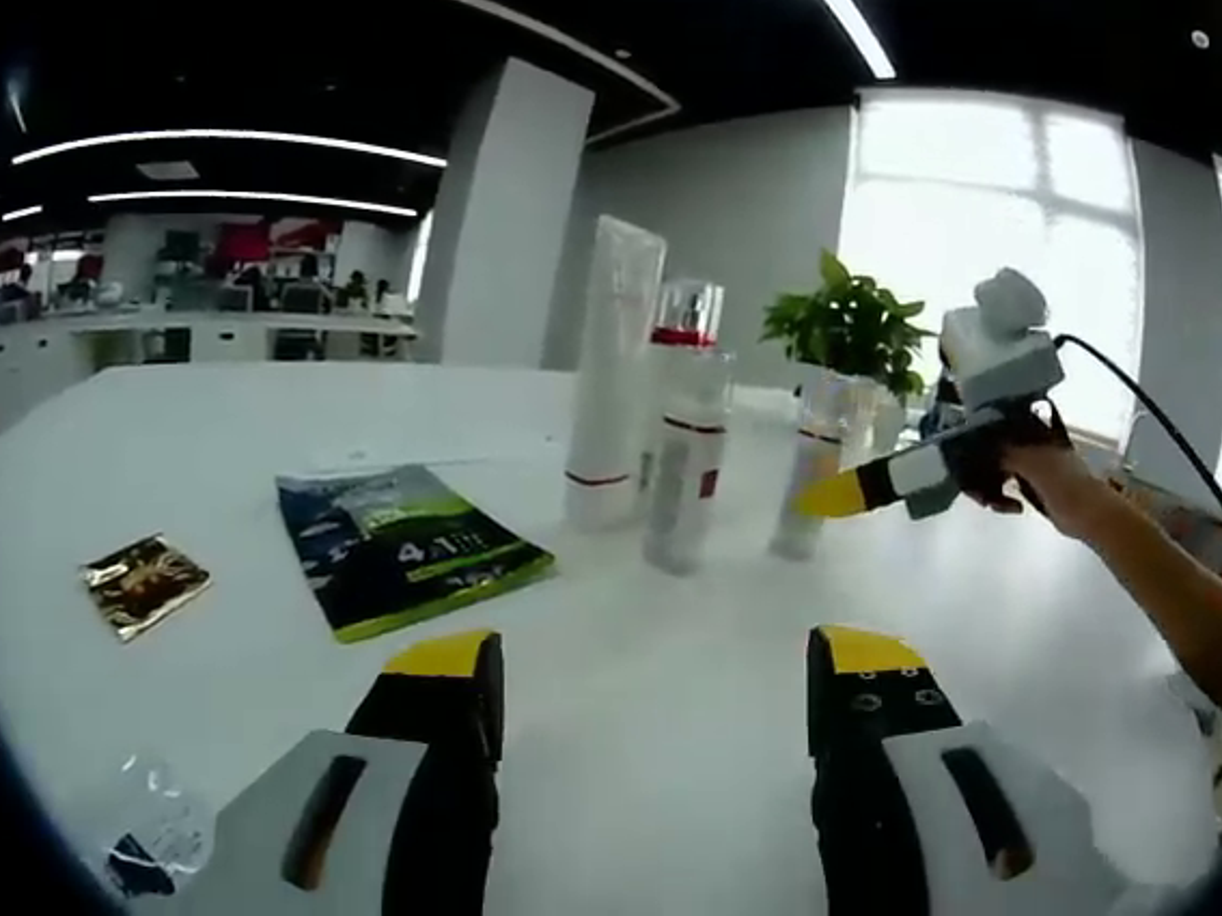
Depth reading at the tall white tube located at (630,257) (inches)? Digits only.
9.8
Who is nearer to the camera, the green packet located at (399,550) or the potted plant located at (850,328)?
green packet
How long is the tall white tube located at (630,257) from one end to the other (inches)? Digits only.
7.1
